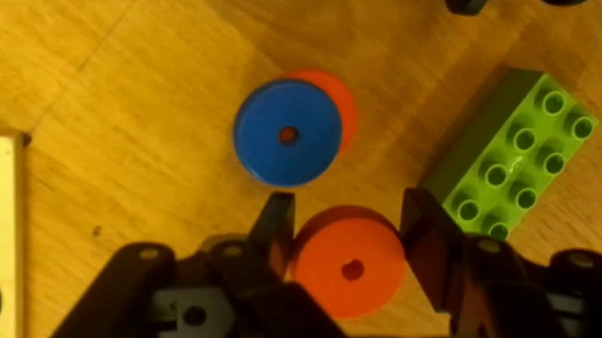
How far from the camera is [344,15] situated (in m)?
0.189

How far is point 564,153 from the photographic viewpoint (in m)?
0.202

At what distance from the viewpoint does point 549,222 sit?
0.765ft

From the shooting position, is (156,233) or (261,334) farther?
(156,233)

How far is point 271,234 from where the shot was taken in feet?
0.446

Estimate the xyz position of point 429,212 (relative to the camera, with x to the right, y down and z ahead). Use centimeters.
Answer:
(3.6, 1.2, 15.4)

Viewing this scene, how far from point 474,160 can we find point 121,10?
0.441 feet

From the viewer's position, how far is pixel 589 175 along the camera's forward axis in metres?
0.231

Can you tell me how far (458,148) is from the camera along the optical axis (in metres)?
0.208

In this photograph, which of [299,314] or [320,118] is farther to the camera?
[320,118]

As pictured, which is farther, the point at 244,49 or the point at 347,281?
the point at 244,49

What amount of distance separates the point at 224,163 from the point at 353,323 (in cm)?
8.8

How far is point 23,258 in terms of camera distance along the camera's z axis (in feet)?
0.609

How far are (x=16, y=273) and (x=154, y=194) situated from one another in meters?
0.054

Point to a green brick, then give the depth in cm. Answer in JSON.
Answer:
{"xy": [508, 163], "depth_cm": 19.8}

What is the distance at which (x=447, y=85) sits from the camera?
0.674ft

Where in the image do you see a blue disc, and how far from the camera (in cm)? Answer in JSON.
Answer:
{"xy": [284, 131], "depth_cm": 17.6}

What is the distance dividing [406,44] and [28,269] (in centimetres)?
16.2

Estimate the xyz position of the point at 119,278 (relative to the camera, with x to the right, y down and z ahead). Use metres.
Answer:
(-0.039, 0.023, 0.110)
